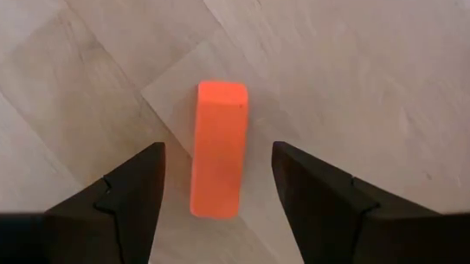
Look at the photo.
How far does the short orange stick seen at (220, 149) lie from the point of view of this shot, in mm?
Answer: approximately 117 mm
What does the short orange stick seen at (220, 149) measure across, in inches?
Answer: approximately 0.9 in
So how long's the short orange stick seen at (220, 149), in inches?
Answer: approximately 2.3 in
